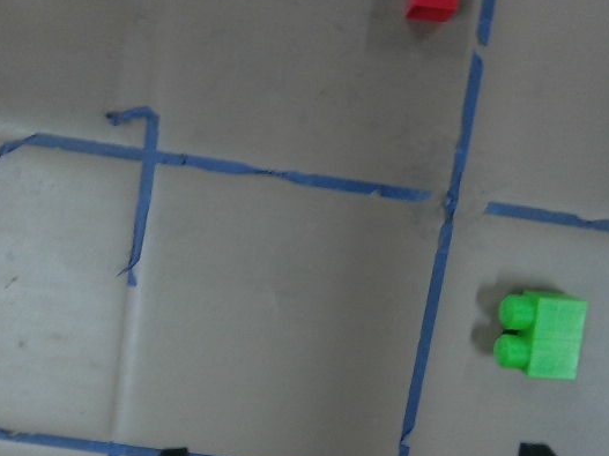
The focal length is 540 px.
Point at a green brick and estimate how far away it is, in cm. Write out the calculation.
Pixel: (546, 335)
Opposite edges: (534, 378), (545, 292)
Span in pixels = sqrt((545 - 534)^2 + (378 - 292)^2) = 87 px
Real span: about 6.6 cm
Distance = focal length * real span / span in pixels = 540 * 6.6 / 87 = 41.0 cm
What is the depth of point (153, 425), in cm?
44.3
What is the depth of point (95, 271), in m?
0.42
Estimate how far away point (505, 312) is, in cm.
41.3
